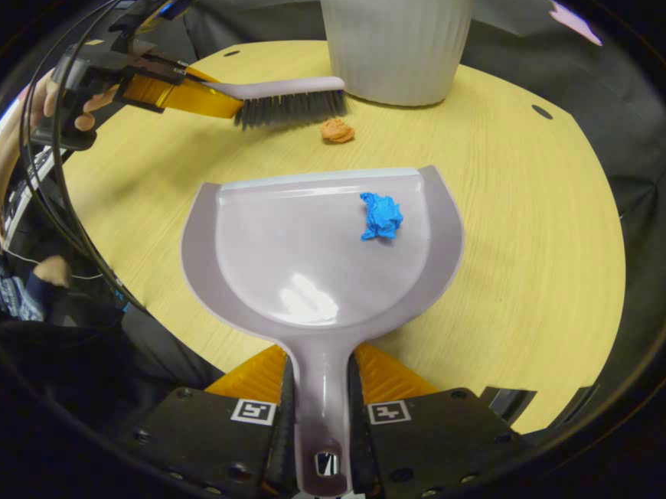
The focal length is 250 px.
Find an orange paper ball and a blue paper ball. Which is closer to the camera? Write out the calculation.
Orange paper ball: pixel (337, 131), depth ≈ 18.9 cm
Blue paper ball: pixel (382, 216), depth ≈ 14.2 cm
Compare the depths: 14.2 < 18.9
Closer: blue paper ball
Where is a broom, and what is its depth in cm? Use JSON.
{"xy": [285, 99], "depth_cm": 19.8}
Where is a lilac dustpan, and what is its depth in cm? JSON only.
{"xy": [308, 269], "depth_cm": 15.6}
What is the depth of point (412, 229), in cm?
15.8
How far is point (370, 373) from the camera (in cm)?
9.8
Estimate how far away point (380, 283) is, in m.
0.147
